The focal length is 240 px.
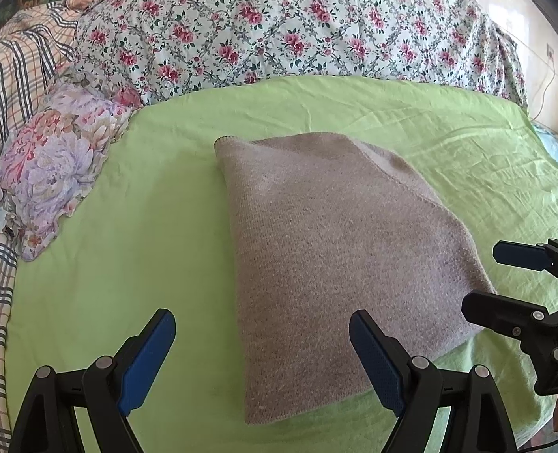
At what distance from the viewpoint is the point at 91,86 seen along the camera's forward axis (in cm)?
40.2

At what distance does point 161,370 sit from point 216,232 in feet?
0.542

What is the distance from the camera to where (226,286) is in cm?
23.0

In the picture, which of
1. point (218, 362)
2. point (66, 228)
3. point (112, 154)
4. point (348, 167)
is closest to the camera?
point (218, 362)

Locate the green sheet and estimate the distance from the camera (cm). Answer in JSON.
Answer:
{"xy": [148, 185], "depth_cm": 35.5}

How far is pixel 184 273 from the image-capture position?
0.244 metres

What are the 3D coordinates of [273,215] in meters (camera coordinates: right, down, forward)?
(-0.005, -0.010, 0.213)

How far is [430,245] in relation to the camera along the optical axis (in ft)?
0.619

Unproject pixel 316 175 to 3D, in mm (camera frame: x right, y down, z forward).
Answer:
(40, -54, 250)

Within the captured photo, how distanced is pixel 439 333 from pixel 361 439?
102 mm

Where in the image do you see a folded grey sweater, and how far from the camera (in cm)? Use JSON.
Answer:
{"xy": [330, 264], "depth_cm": 18.1}

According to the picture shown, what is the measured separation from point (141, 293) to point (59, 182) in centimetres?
34.2

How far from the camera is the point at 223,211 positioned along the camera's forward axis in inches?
11.81

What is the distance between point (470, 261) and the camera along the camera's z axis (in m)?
0.172

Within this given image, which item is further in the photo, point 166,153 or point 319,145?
point 166,153

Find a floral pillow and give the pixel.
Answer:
(50,169)

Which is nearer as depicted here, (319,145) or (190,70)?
(319,145)

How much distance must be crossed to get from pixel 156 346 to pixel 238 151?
0.859ft

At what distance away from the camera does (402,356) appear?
0.071m

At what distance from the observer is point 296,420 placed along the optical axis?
142 mm
